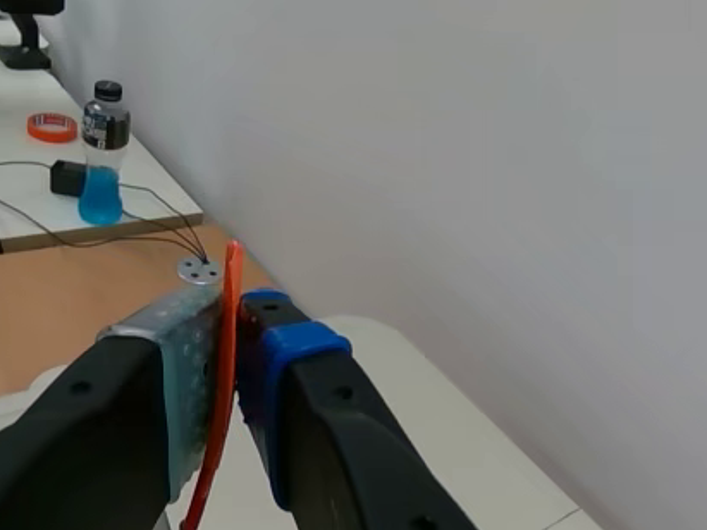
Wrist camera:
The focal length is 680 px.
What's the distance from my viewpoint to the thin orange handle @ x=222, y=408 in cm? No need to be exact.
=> 12 centimeters
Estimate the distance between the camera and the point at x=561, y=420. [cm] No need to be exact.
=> 72 centimeters
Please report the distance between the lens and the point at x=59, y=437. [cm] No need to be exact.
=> 7 centimeters
